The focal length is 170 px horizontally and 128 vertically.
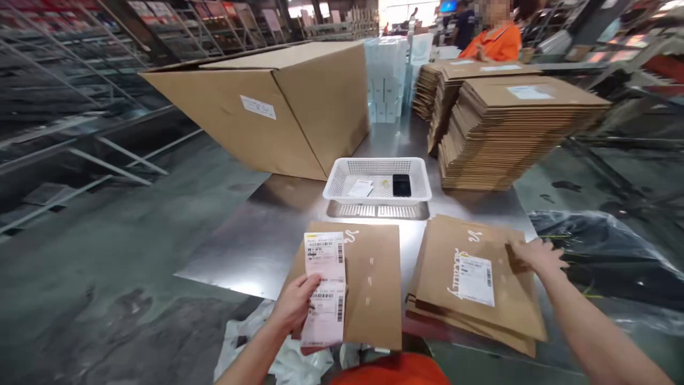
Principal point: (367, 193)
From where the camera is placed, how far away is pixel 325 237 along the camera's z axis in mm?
354

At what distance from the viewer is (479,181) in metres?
0.69

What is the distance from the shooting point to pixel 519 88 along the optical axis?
1.532 feet

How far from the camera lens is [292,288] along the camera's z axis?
12.98 inches

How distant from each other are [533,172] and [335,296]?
94.90 inches

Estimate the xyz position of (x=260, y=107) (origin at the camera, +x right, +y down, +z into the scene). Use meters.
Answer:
(-0.323, -0.346, 0.512)

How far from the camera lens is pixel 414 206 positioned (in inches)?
27.98

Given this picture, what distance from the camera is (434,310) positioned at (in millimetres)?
401

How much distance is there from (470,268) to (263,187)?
100.5 centimetres

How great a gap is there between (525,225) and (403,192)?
474mm

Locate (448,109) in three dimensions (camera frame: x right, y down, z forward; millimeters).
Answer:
(336, -466, 703)

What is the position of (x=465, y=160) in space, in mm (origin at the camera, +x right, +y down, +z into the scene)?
(346, -158, 600)

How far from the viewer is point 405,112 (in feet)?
4.91

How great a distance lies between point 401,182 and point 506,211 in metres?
0.44

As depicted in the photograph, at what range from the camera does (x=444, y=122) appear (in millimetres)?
744

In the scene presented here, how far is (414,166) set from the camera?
75.7 cm
